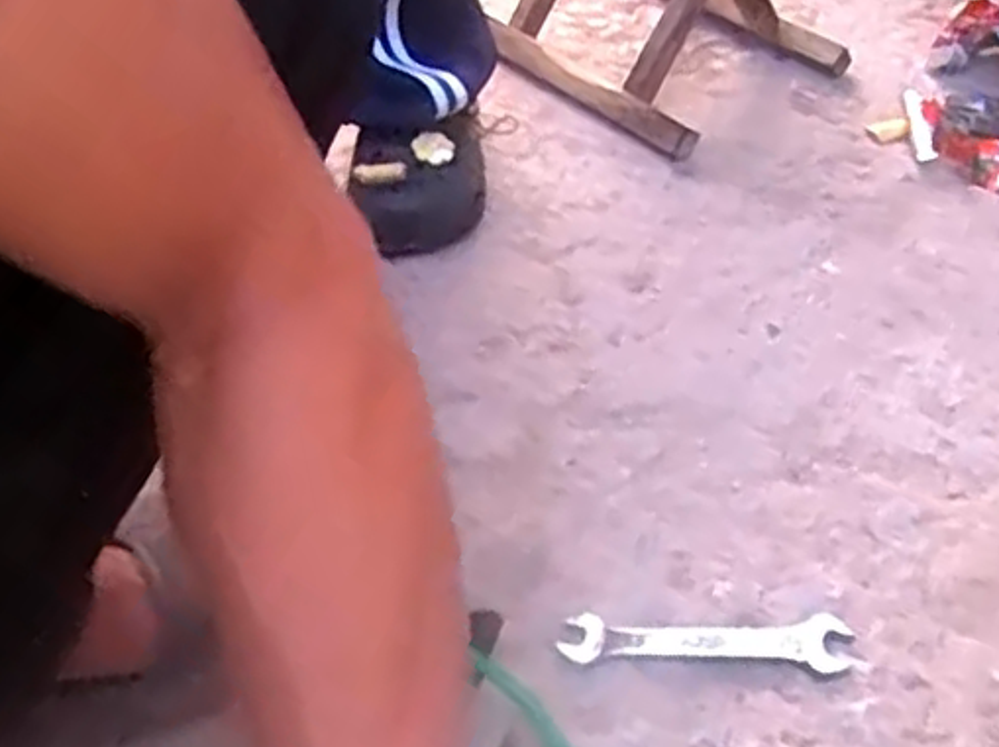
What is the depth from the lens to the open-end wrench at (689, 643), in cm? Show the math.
Opposite edges: (554, 641), (852, 641)
Actual size parallel to the image plane ≈ 15.9 cm
Apparent size = 852 - 554 = 298 px
Focal length ≈ 1130 px
Depth = focal length · actual size / apparent size = 1130 · 15.9 / 298 = 60.3 cm
